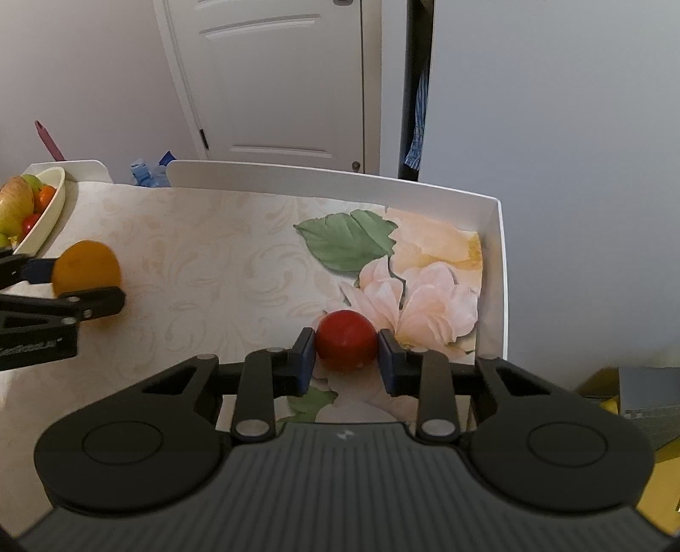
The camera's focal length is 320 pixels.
Which of pixel (x=491, y=514) and pixel (x=102, y=239) is at the front, depth-wise?
Pixel (x=491, y=514)
Is the small red tomato near (x=346, y=340) in excess of 59 mm from the lens? (yes/no)
Yes
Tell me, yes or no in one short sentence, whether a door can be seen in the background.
Yes, a door can be seen in the background.
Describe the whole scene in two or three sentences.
A black gripper holds a round red item over a table with a pale floral covering and a raised white edge. On the left, another black gripper holds a round orange item near a bowl of fruit. A white door and a plain pale surface are in the background.
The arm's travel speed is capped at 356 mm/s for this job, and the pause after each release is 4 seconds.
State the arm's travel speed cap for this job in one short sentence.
The arm's travel speed is capped at 356 mm/s.
Between pixel (x=131, y=82) and pixel (x=253, y=370), which is nearer the lens?
Pixel (x=253, y=370)
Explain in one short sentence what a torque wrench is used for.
A torque wrench is used to tighten a bolt or nut to a set torque.
Between pixel (x=453, y=60) and pixel (x=298, y=46), which is at greater depth?
Pixel (x=298, y=46)
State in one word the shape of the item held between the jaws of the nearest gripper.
Round
